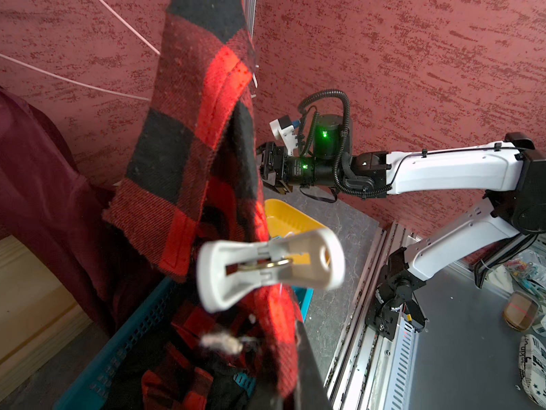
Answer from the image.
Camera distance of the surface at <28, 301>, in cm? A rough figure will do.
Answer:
Approx. 47 cm
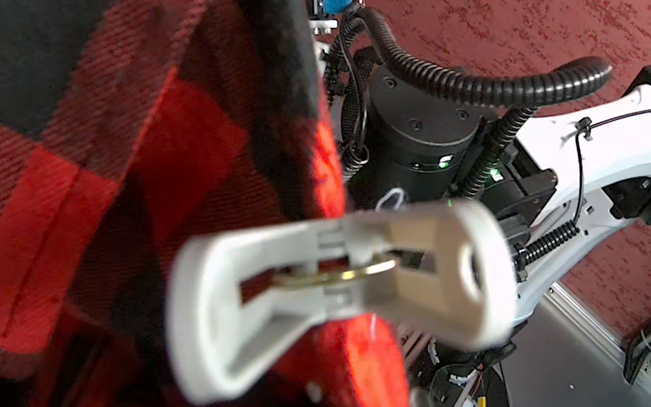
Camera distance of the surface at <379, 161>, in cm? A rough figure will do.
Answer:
Approx. 23 cm
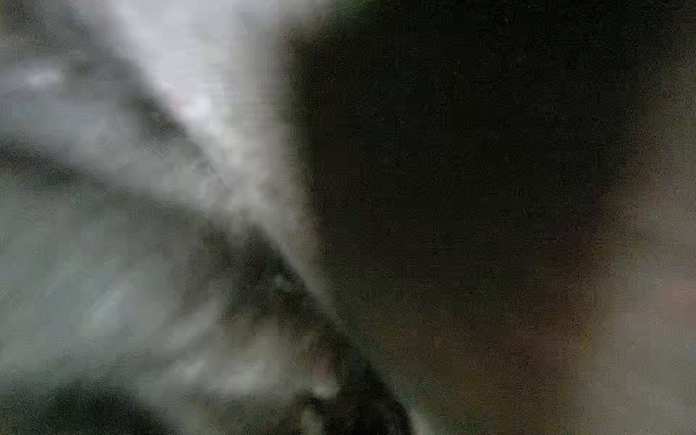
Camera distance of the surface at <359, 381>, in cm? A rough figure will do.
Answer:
Approx. 7 cm
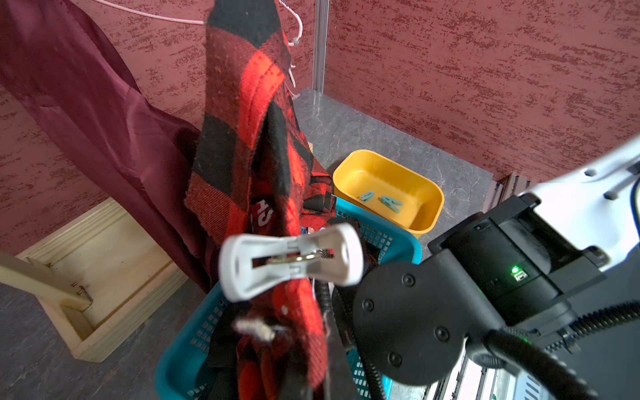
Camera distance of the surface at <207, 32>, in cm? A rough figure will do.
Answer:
Approx. 8 cm
